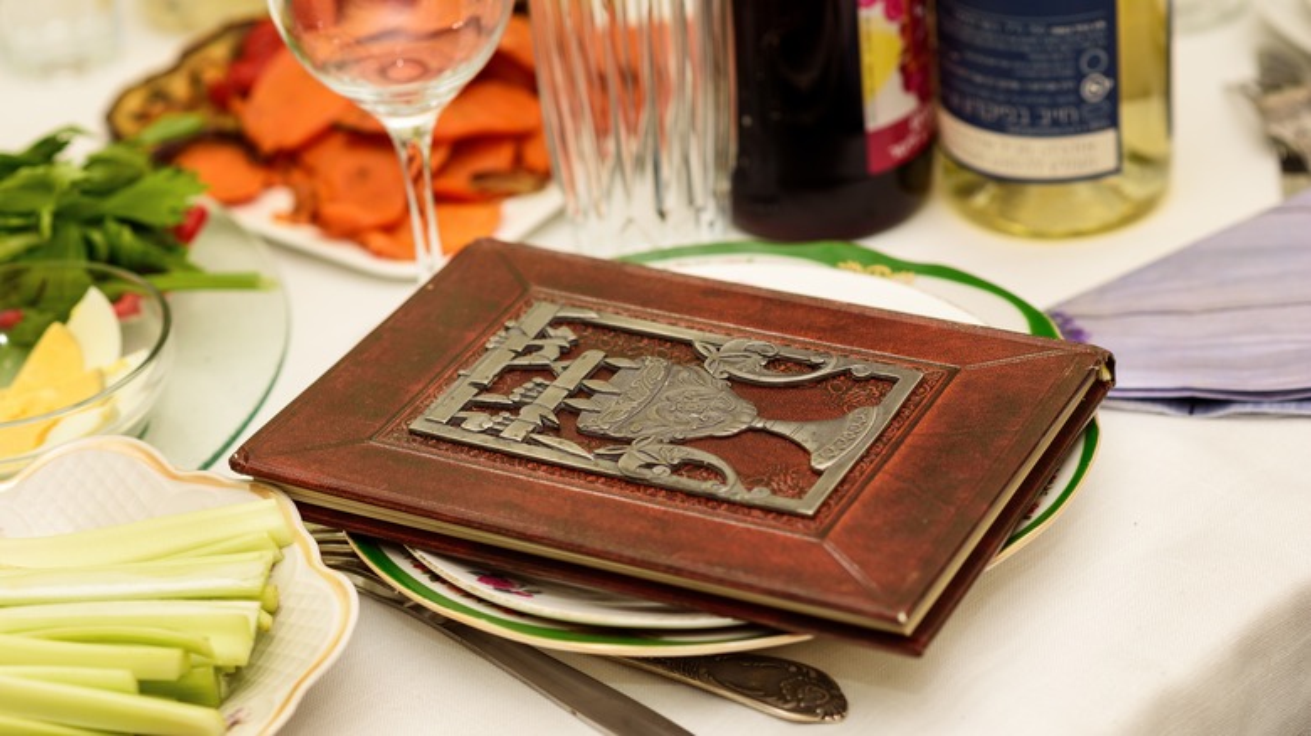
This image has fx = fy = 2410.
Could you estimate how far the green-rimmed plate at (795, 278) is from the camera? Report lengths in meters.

approx. 0.822 meters

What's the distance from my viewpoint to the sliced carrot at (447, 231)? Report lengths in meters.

approx. 0.939 meters

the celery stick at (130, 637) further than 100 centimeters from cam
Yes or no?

no

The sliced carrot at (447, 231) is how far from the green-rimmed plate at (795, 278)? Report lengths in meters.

approx. 0.176 meters

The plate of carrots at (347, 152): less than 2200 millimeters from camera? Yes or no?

yes

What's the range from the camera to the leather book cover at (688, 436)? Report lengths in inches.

approx. 27.7 inches

